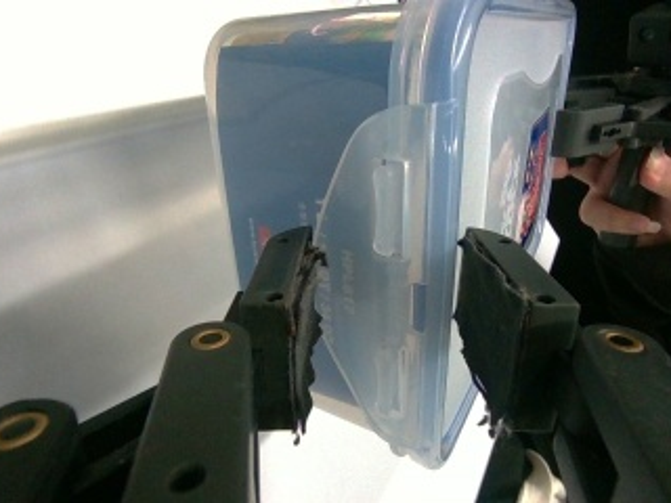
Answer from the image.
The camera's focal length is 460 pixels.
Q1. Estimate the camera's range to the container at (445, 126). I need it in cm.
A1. 8.9cm.

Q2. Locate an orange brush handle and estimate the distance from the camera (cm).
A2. I can't see the orange brush handle here.

